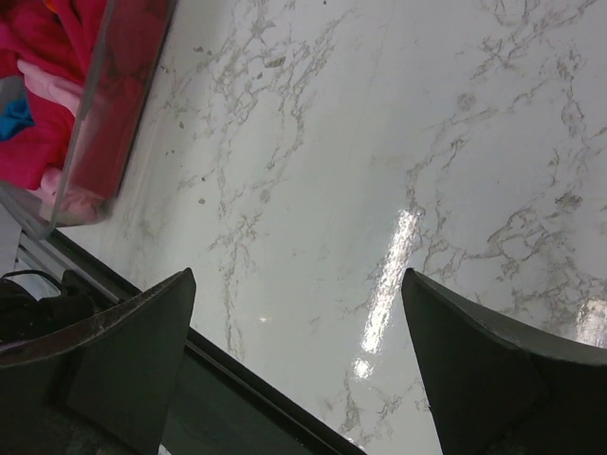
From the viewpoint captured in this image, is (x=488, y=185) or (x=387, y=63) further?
(x=387, y=63)

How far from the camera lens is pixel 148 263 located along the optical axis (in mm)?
471

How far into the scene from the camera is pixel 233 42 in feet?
1.338

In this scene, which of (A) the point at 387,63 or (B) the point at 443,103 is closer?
(B) the point at 443,103

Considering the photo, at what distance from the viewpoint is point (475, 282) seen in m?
0.256

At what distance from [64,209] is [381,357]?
40.6 cm

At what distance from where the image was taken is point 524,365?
6.9 centimetres

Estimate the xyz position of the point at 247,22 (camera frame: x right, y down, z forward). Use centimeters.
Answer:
(-5.9, -22.3, 39.8)

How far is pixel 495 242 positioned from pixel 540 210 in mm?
33

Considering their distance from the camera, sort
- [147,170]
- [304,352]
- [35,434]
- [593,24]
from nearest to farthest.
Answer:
1. [35,434]
2. [593,24]
3. [304,352]
4. [147,170]

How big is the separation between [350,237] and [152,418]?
0.744 feet

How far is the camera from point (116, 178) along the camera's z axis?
501 mm

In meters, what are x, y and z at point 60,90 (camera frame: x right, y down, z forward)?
(-0.289, -0.165, 0.439)

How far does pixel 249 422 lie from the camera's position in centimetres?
35.8

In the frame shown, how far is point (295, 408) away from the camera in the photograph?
33.4 centimetres

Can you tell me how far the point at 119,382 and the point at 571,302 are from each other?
0.250m

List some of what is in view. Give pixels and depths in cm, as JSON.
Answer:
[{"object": "black rail", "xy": [237, 379], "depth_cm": 37.6}, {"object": "tub", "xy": [114, 123], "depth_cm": 46.3}, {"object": "red t-shirt", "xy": [57, 38], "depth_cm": 45.9}]

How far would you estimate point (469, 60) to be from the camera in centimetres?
26.7
